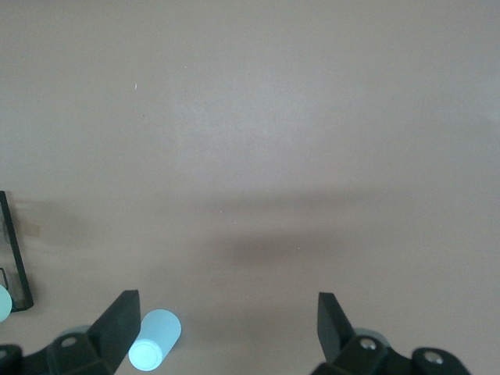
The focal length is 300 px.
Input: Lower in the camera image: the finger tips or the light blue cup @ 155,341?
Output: In the camera image, the light blue cup @ 155,341 appears lower than the finger tips.
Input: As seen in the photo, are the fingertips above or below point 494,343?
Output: In the photo, the fingertips are above point 494,343.
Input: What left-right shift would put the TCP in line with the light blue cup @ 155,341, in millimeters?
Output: Roughly 143 millimeters to the left for the light blue cup @ 155,341.
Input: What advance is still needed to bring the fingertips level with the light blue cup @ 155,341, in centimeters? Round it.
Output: Approximately 30 centimeters.
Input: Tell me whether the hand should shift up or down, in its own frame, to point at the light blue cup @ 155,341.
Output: For pointing at the light blue cup @ 155,341, the required vertical shift in the end effector's frame is down.
